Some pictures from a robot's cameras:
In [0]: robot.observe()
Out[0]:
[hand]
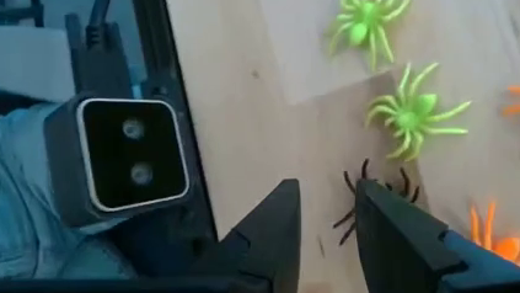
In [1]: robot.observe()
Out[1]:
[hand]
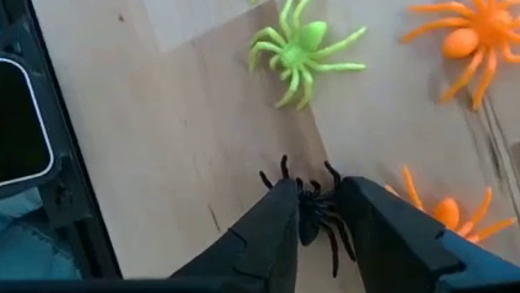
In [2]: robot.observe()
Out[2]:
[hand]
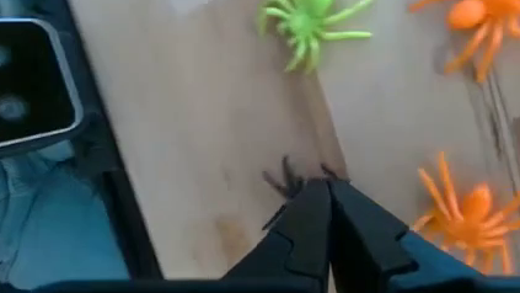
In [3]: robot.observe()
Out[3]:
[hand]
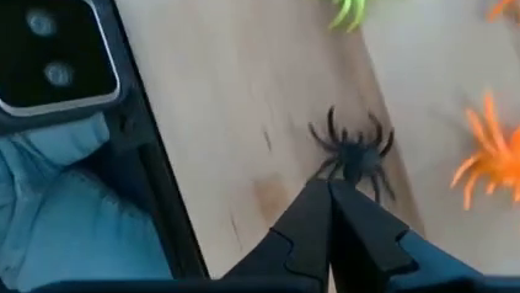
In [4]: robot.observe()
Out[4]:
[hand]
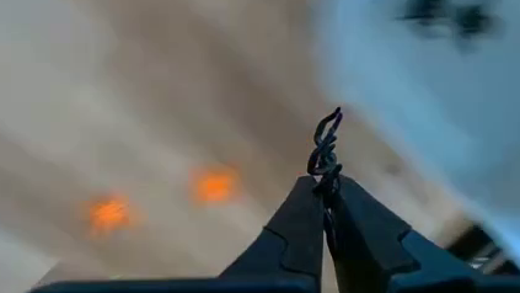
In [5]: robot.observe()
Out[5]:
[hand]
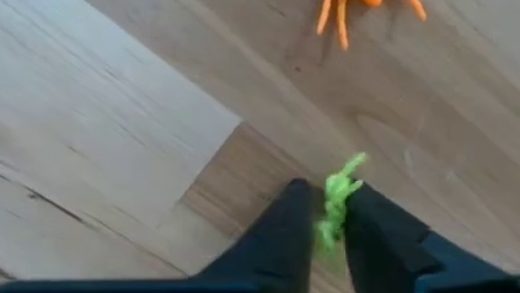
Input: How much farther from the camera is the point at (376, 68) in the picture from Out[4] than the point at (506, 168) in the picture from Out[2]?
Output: 13.2 centimetres
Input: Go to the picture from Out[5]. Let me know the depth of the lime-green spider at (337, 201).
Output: About 10.1 centimetres
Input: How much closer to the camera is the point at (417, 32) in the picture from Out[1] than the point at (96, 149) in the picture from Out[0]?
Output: 6.1 centimetres
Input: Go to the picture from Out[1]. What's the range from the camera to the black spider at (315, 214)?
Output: About 11.1 centimetres
